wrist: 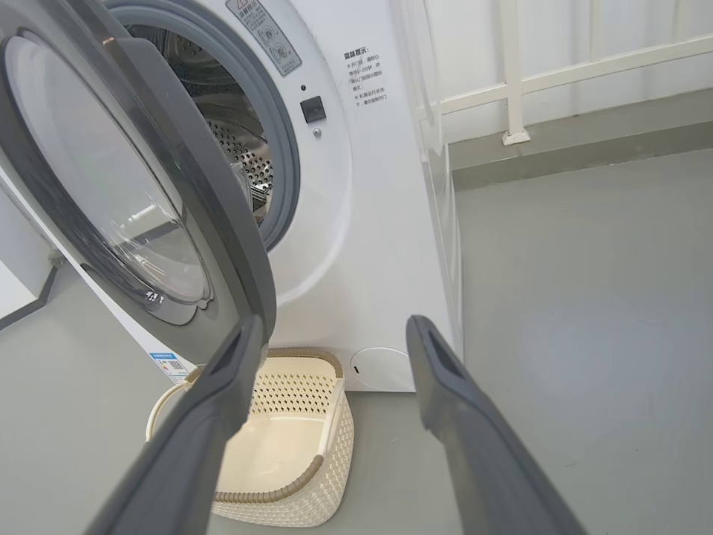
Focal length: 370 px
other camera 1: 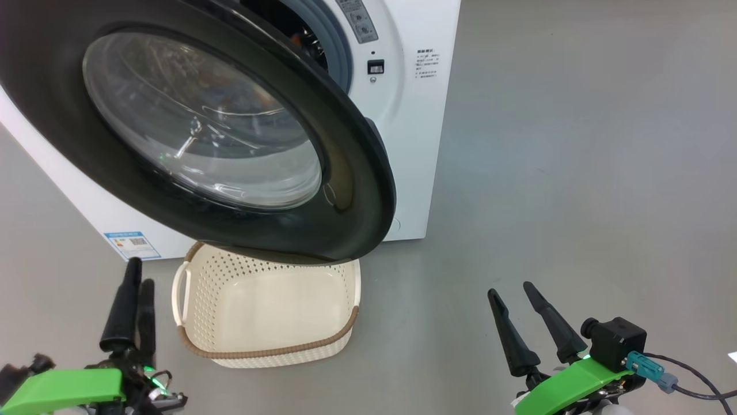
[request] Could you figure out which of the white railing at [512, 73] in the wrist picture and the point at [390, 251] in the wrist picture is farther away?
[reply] Between the white railing at [512, 73] in the wrist picture and the point at [390, 251] in the wrist picture, the more distant from the lens is the white railing at [512, 73] in the wrist picture.
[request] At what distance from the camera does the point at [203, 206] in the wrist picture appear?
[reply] Along the camera's viewing axis, the point at [203, 206] in the wrist picture is 21.9 cm out.
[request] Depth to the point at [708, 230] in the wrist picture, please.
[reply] From where the picture was taken, the point at [708, 230] in the wrist picture is about 72.4 cm away.
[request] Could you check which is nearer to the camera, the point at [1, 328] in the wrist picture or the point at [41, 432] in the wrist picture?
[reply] Of the point at [41, 432] in the wrist picture and the point at [1, 328] in the wrist picture, the one nearer the lens is the point at [41, 432] in the wrist picture.
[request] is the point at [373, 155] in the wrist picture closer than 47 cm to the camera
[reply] Yes.
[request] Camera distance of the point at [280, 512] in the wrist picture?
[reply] The camera sees the point at [280, 512] in the wrist picture at a depth of 38.5 cm.
